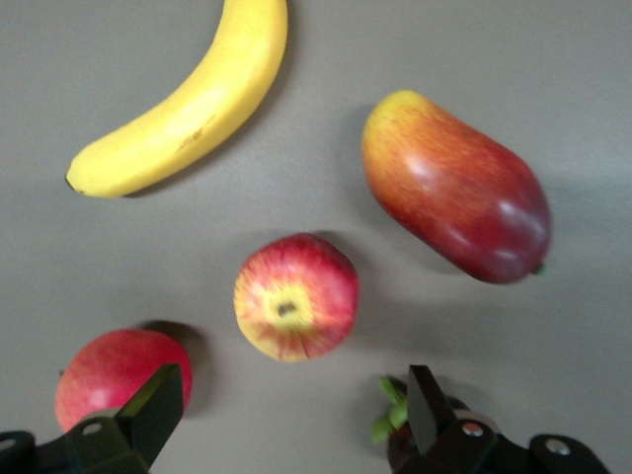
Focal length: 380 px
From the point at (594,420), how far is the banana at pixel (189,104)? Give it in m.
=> about 0.318 m
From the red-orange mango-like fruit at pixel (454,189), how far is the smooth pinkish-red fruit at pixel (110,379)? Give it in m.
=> about 0.216 m
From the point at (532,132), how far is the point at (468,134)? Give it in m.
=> about 0.066 m
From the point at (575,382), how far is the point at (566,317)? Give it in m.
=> about 0.044 m
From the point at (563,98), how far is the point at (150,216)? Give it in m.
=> about 0.276 m
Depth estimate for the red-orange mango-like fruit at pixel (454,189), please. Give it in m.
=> about 0.183 m
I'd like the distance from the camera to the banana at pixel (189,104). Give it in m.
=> about 0.217 m
